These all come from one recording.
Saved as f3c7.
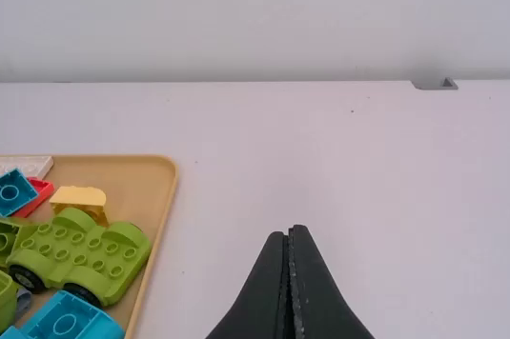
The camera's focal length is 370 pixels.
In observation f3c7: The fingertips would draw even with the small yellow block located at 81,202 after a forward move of 175 mm.
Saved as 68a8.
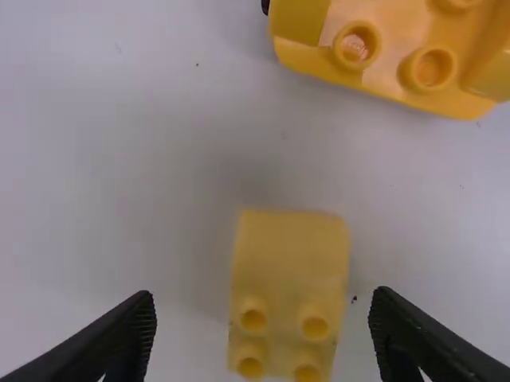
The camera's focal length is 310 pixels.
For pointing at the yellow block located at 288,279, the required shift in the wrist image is up.
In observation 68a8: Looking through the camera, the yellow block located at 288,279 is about 84 mm away.
